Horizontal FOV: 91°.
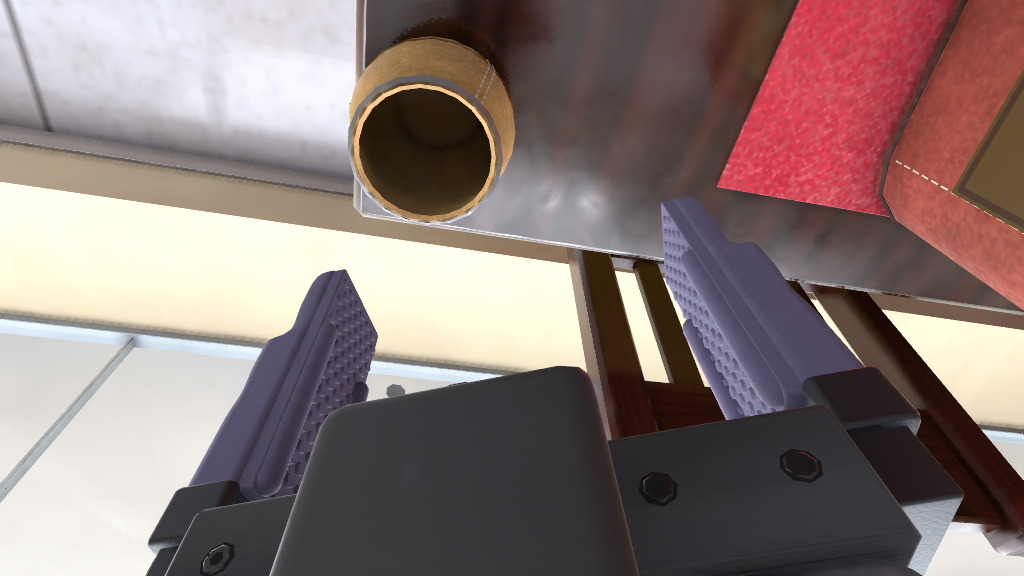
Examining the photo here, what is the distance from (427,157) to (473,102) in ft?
0.324

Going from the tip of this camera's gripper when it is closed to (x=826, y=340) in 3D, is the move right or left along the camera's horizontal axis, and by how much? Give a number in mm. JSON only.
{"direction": "right", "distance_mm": 57}

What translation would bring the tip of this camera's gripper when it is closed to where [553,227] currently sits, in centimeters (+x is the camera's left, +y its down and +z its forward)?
(-3.1, -4.0, 21.5)

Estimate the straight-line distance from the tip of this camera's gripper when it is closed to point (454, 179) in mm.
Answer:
178

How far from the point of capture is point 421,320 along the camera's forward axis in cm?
110.2

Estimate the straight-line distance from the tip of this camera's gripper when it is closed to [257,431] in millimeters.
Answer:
82

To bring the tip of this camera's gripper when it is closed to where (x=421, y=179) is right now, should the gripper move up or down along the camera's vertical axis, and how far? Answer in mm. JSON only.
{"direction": "up", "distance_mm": 64}

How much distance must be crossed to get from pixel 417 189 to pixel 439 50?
8.5cm

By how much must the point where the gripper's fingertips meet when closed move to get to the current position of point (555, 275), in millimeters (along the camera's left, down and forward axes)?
(-91, -21, 889)

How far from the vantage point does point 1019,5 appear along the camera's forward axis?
10.20 inches

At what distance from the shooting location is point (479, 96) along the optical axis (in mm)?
240

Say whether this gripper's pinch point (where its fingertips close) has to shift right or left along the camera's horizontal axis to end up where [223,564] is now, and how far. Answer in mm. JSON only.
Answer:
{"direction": "left", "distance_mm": 38}

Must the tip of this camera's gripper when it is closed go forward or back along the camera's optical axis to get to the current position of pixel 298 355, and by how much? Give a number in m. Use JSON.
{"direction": "back", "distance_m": 0.035}

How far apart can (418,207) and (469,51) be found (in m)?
0.085

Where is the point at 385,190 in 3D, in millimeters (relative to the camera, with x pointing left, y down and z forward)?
(69, -53, 277)

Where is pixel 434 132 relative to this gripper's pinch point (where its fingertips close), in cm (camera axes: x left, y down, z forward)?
(4.8, -9.4, 16.4)

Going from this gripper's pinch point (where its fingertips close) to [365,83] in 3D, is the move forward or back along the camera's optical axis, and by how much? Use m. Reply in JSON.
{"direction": "forward", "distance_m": 0.089}

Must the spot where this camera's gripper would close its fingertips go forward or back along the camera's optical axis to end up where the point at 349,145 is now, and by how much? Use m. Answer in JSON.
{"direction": "forward", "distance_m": 0.085}

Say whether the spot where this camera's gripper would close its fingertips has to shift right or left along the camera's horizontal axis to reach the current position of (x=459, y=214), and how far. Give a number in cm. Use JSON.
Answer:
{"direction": "left", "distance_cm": 2.6}

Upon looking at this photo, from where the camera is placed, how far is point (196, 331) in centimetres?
109.8
